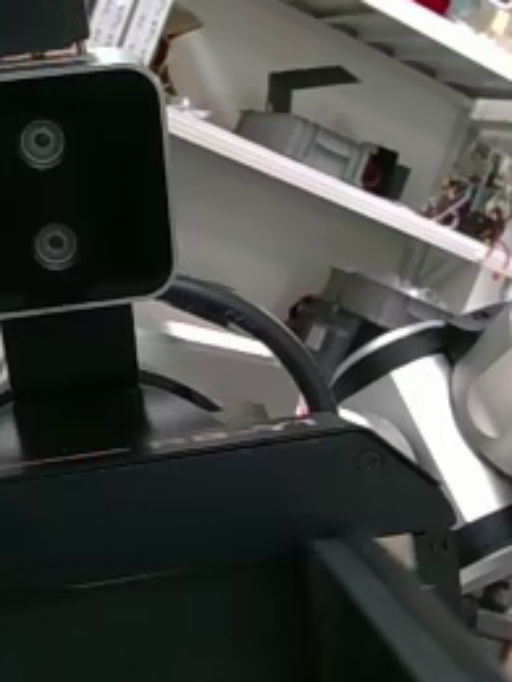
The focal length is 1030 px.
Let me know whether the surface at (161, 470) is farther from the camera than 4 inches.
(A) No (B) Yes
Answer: (B) Yes
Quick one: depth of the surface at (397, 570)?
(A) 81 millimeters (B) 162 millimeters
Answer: (B) 162 millimeters
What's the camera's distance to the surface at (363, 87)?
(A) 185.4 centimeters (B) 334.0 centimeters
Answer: (B) 334.0 centimeters
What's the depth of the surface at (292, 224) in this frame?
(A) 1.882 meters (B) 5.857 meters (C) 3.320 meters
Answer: (C) 3.320 meters
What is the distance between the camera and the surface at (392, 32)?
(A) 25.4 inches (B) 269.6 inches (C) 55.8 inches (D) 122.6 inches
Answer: (D) 122.6 inches
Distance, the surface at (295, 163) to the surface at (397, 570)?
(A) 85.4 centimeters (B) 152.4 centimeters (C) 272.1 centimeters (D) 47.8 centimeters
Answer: (C) 272.1 centimeters
